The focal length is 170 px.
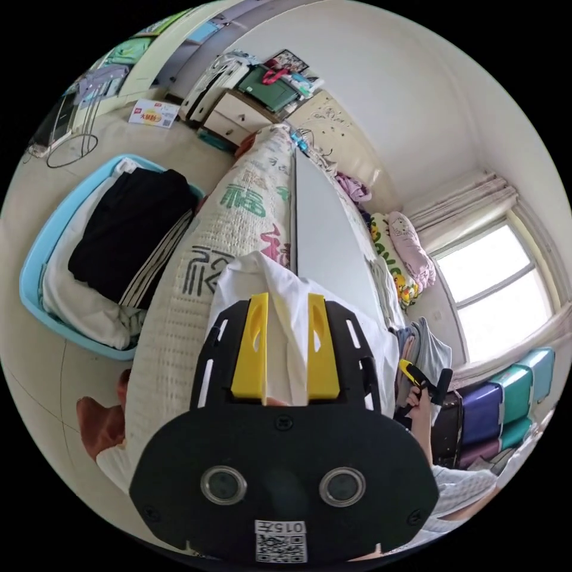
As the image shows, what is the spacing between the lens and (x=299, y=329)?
0.23m

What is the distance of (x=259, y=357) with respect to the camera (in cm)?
7.5

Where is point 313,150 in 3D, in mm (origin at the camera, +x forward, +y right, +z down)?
(1270, 256, -1376)

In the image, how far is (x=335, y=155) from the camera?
1612 mm

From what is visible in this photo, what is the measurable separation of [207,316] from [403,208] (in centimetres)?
322.2

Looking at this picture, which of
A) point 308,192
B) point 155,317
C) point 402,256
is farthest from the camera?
point 402,256

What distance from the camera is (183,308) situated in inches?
6.69

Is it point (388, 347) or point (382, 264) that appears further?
point (382, 264)

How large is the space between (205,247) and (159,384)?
185 mm

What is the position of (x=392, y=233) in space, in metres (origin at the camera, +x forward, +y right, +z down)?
(1.617, 1.194, -0.670)

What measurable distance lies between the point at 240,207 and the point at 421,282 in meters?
1.86

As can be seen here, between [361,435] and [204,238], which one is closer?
[361,435]

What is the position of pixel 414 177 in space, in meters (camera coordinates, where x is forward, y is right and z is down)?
(1.751, 1.969, -1.770)

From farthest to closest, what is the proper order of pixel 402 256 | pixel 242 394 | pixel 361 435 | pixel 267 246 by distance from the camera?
pixel 402 256 > pixel 267 246 > pixel 242 394 > pixel 361 435

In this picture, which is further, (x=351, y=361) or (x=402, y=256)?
(x=402, y=256)

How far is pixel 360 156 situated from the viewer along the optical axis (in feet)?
5.32

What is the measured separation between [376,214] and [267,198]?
2.00 metres

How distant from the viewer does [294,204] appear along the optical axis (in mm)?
462

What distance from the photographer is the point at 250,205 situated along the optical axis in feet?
1.06

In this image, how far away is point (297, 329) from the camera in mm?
221

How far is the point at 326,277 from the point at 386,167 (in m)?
2.56

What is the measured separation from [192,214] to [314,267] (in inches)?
17.40

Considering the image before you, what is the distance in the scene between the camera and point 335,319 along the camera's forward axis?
96 millimetres
